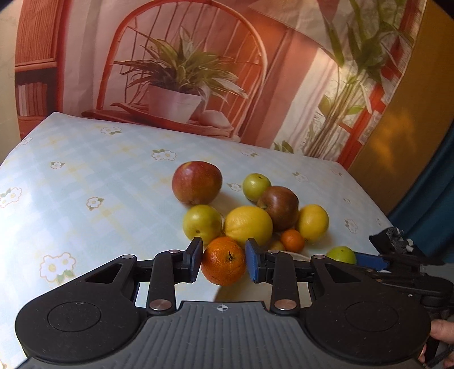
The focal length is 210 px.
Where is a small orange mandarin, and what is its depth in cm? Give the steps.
Position in the image: (223, 261)
Edge pixels: (206, 279), (239, 246)
Span in the image = sqrt((239 - 206)**2 + (279 - 246)**2) = 47 px
Real span ~ 3.4 cm
Distance = focal length * real span / span in the image = 210 * 3.4 / 47 = 15.2 cm
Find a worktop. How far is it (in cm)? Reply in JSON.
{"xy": [85, 182], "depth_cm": 26.3}
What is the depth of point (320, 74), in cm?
50.0
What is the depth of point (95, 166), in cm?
29.3
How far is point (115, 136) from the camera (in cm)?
37.0
